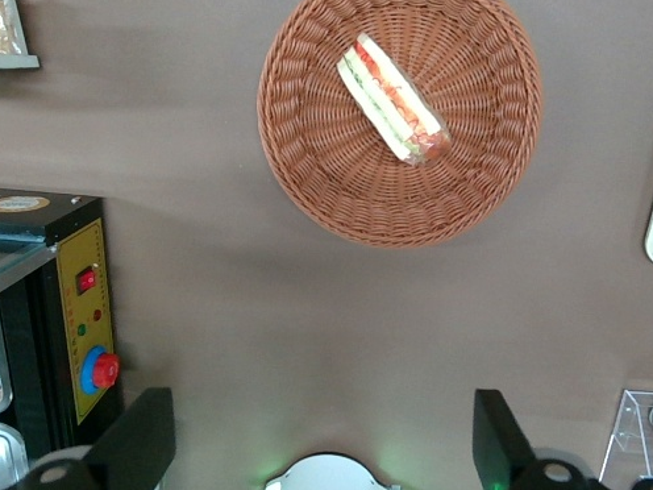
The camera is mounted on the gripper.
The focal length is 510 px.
Question: How far into the scene is the point at (629,49), counting from the camera in millimetres? Leave out the unit.
Answer: 527

Question: Assess if the point at (46,7) is at a larger distance from the camera than the point at (603,414). Yes or no?
Answer: No.

Question: Please tell me the depth of the point at (323,302) as seen from the camera. Give it in millimetres. Leave out the unit.
Answer: 668

Question: Between the point at (479,136) and the point at (629,49), how far is it in millimetres? Leave out the unit.
Answer: 186

Question: What is the direct line distance between the point at (46,7) and the point at (603,414) in millimetres? Leave out the unit.
Answer: 859

Question: Need depth of the point at (194,250) from the camera. Give it in millimetres. Leave out the unit.
Answer: 659

Question: Where along the depth axis is the point at (479,136), counting from the camera in millimetres? Leave out the unit.
Answer: 561

Question: Can you estimate how far the point at (194,250) is from the point at (108,131) in millimetres? Leave out the unit.
Answer: 172

